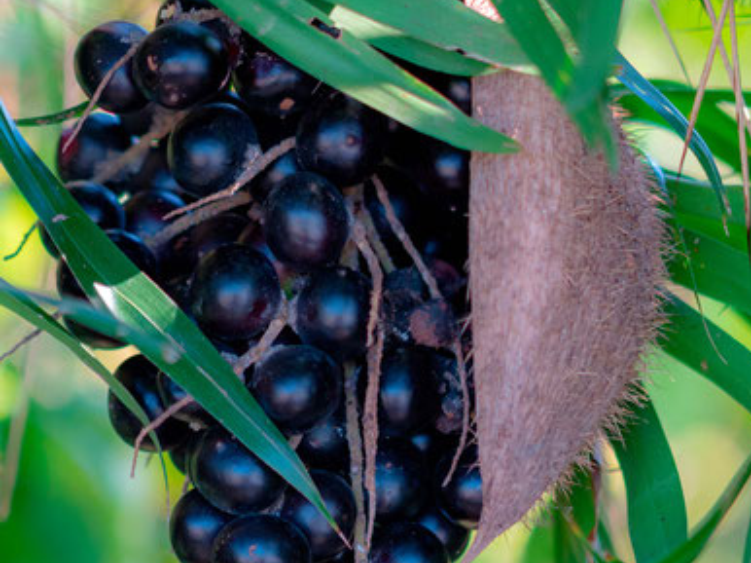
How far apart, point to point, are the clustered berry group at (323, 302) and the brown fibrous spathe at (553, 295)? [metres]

Around 0.042m.

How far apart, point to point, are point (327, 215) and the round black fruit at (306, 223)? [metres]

Around 0.004m.

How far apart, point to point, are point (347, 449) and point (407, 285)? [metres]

Around 0.033m.

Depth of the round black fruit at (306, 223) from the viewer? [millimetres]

Close to 287mm.

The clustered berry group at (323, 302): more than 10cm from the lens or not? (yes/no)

Yes

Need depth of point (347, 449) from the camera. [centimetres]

It's about 30.4cm away.

